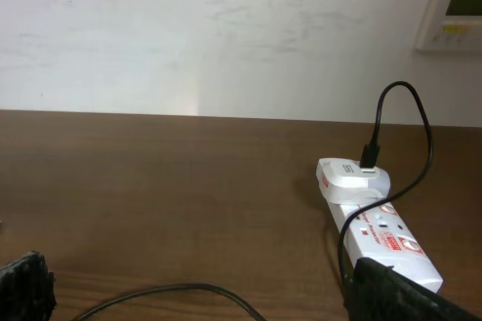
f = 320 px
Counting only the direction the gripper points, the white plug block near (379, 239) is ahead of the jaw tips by 6.8 inches.
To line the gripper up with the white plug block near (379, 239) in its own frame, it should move 6.7 inches right and 5.1 inches down.
